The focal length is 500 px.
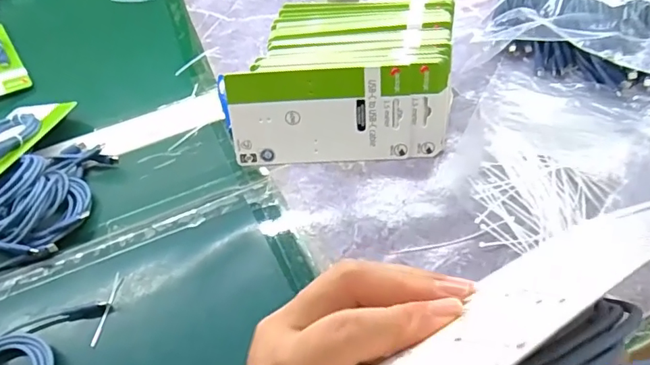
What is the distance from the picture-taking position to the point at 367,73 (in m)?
0.477

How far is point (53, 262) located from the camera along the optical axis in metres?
0.481

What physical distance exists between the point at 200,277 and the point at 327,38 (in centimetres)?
26.7

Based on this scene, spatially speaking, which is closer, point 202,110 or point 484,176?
point 484,176

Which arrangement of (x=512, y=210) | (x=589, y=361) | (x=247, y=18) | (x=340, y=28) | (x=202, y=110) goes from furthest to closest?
(x=247, y=18) → (x=202, y=110) → (x=340, y=28) → (x=512, y=210) → (x=589, y=361)

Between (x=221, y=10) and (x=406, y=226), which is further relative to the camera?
(x=221, y=10)

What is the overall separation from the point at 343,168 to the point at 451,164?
0.111 metres

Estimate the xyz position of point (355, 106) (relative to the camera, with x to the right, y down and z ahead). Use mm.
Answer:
(31, -76, 493)

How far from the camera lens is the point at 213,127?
1.864 feet

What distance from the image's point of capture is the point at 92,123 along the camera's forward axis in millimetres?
613

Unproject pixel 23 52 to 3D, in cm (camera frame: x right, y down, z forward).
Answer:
(-40.9, -17.7, 68.8)

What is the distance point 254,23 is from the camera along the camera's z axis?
689 mm

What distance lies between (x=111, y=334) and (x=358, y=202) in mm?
252

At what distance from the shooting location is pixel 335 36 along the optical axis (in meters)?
0.510

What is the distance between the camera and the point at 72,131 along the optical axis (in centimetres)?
59.4

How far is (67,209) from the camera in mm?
500

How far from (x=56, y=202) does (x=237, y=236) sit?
18.4cm

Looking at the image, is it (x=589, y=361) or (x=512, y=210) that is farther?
(x=512, y=210)

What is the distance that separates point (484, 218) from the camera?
0.458m

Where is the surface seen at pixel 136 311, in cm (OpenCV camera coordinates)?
(-16.7, 11.5, 44.5)

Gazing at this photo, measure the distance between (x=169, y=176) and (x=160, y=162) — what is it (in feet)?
0.076

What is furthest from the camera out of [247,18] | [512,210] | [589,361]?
[247,18]

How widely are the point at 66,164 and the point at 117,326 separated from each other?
201mm
